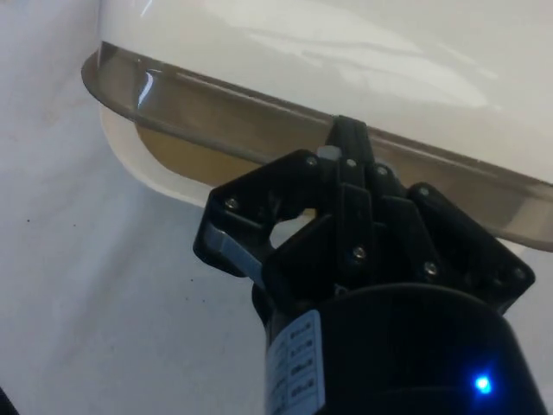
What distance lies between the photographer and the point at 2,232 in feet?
1.927

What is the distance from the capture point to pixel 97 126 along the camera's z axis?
0.533 m

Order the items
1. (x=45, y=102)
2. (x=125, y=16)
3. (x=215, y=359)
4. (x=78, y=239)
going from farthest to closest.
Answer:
(x=215, y=359) → (x=78, y=239) → (x=45, y=102) → (x=125, y=16)

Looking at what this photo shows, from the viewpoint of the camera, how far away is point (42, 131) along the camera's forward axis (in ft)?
1.771

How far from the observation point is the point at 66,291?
61.0 centimetres

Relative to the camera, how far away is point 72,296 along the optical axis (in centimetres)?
61.2

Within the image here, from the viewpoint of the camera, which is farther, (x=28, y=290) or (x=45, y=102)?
(x=28, y=290)

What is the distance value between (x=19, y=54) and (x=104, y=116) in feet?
0.660

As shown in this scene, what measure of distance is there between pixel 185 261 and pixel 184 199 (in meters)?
0.191

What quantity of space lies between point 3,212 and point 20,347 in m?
0.176

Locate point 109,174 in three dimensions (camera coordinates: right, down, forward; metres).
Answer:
(-0.176, -0.045, 0.552)

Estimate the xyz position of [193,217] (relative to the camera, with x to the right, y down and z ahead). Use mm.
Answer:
(-91, 1, 565)

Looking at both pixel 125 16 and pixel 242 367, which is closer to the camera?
pixel 125 16

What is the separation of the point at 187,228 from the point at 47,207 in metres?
0.152

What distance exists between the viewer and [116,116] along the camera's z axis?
0.381 m

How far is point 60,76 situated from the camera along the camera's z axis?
0.516 meters

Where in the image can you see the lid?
(259, 120)

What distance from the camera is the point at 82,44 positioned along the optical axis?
503mm
